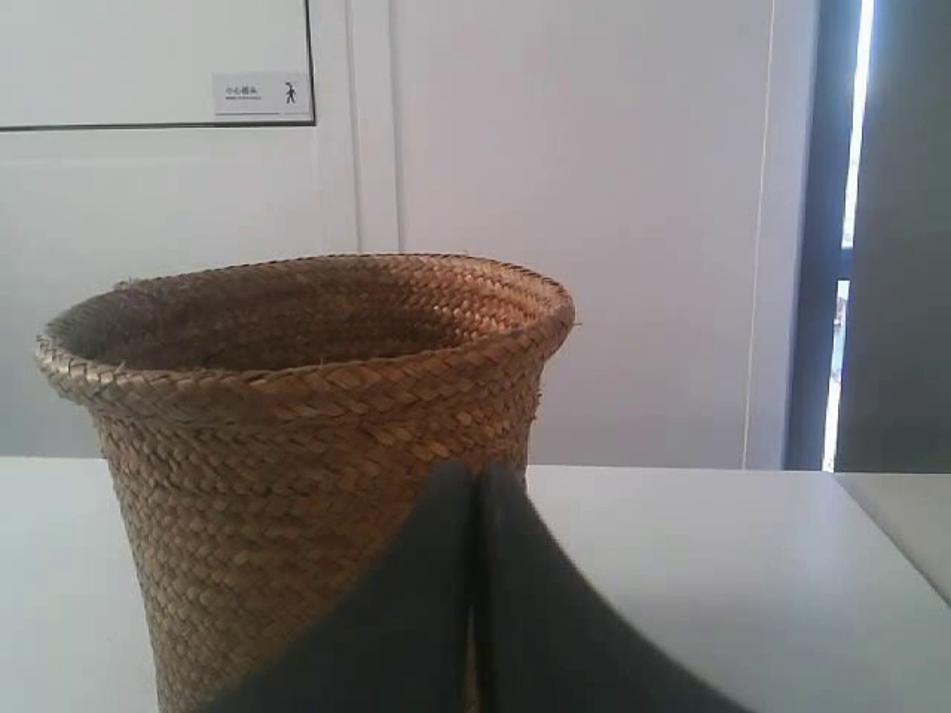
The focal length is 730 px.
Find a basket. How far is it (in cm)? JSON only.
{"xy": [275, 404], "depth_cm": 25.1}
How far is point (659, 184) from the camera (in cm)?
89.7
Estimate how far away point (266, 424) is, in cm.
25.8
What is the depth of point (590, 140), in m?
0.89
